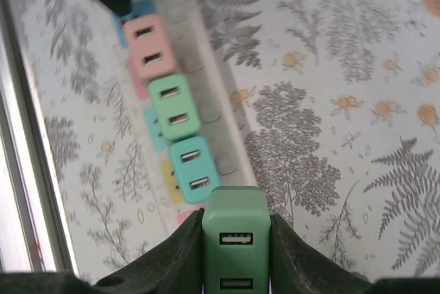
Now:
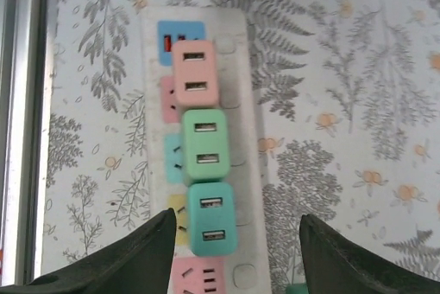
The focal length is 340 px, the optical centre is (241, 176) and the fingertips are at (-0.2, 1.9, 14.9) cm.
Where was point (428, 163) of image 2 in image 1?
[400, 75]
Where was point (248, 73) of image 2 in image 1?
[204, 34]
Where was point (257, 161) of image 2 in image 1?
[232, 113]
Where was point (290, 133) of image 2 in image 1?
[260, 80]
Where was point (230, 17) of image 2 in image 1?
out of view
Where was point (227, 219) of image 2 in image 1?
[207, 166]
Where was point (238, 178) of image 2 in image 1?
[217, 132]
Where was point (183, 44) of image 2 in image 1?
[132, 23]
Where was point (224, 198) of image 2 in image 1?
[201, 149]
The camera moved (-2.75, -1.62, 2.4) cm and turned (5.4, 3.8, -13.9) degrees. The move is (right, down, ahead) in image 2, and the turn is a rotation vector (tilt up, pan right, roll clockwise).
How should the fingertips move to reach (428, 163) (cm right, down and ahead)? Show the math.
In image 1: (400, 75)
Lens distortion: small
With the camera's turn undone = (400, 75) rotated by (-5.4, -3.8, 13.9) degrees = (386, 147)
Shift in x = 386 - 428 = -42 px
Pixels from centre = 386 - 241 = 145 px
Depth = (focal length * move right - pixels from centre * move ahead) / shift = (340 * (-2.75) - 145 * 2.4) / (-42) = (-935 - 348) / (-42) = -1283 / (-42) = 30.5 cm
Right of the camera = (x - centre x) * depth / focal length = (428 - 241) * 30.5 / 340 = 16.8 cm
Down from the camera = (y - centre y) * depth / focal length = (163 - 176) * 30.5 / 340 = -1.2 cm
Offset = (right, down, depth) - fingertips = (16.8, -1.2, 30.5) - (-0.2, 1.9, 14.9) = (17.0, -3.1, 15.6) cm
Between the fingers? no
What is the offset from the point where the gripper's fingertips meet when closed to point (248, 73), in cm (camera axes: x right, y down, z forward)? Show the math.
In image 1: (204, 34)
Lens distortion: small
With the camera's turn undone = (204, 34) rotated by (-5.4, -3.8, 13.9) degrees = (213, 62)
Shift in x = 213 - 248 = -35 px
Pixels from centre = 213 - 241 = -28 px
Depth = (focal length * move right - pixels from centre * move ahead) / shift = (340 * (-2.75) - (-28) * 2.4) / (-35) = (-935 - (-67.2)) / (-35) = -867.8 / (-35) = 24.8 cm
Right of the camera = (x - centre x) * depth / focal length = (248 - 241) * 24.8 / 340 = 0.5 cm
Down from the camera = (y - centre y) * depth / focal length = (73 - 176) * 24.8 / 340 = -7.5 cm
Offset = (right, down, depth) - fingertips = (0.5, -7.5, 24.8) - (-0.2, 1.9, 14.9) = (0.7, -9.4, 9.9) cm
Between the fingers? no
